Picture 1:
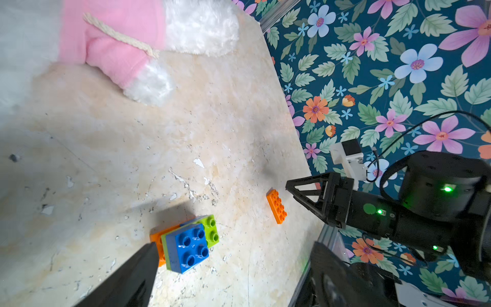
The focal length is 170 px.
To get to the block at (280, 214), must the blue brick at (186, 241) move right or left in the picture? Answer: right
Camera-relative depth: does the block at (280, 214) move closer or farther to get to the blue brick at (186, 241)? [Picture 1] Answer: closer
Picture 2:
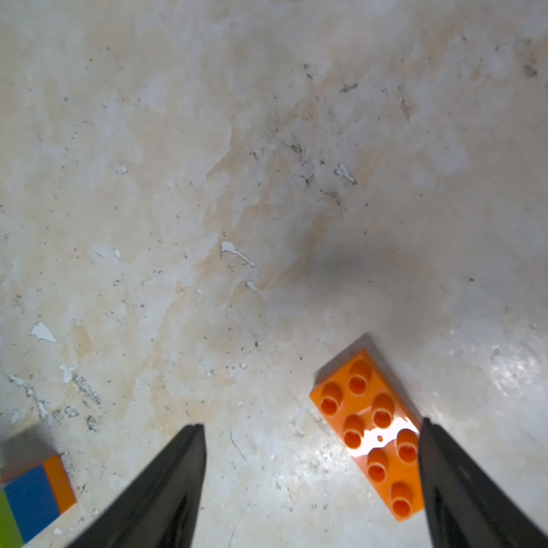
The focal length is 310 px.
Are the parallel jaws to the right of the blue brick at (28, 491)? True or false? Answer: true
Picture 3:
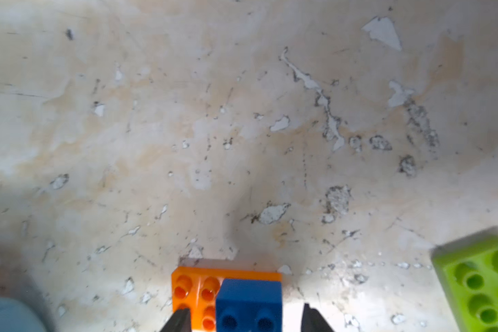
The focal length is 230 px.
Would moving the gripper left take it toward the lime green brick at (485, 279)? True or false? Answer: false
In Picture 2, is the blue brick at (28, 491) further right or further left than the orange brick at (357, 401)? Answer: left
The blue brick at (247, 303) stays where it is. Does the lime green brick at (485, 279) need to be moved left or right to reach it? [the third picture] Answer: left
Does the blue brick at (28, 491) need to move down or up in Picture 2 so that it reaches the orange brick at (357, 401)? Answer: up
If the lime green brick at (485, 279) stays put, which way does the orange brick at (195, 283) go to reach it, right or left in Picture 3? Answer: right
